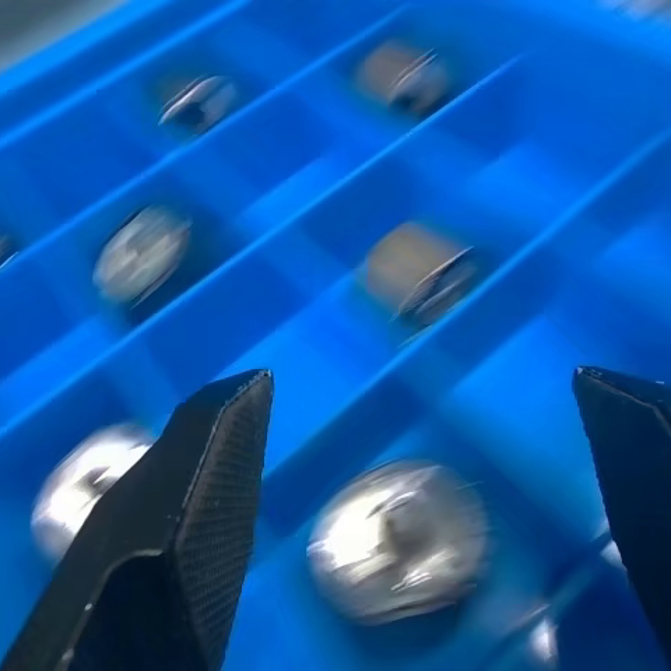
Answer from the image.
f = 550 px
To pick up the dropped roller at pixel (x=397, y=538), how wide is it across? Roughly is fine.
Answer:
40 mm
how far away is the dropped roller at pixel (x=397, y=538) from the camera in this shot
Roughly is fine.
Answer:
115 mm
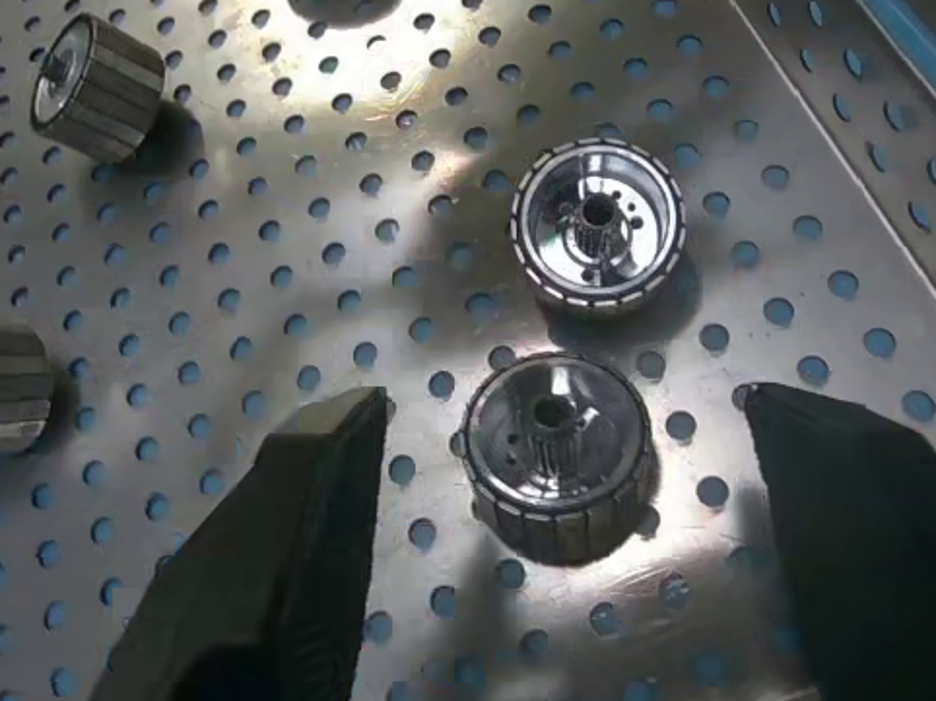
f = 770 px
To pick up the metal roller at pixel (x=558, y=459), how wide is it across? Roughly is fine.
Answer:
36 mm
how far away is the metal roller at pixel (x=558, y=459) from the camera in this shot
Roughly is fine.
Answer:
149 mm
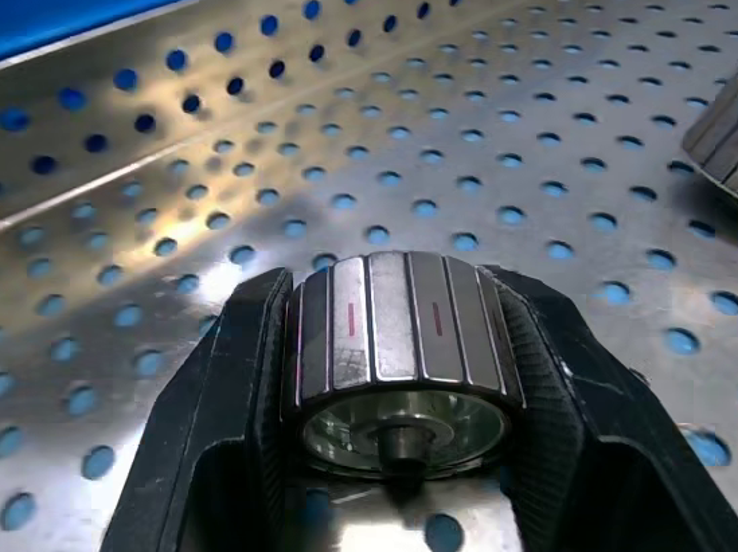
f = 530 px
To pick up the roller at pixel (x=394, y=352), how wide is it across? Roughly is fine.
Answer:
33 mm
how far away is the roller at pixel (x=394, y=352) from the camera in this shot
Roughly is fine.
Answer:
70 mm
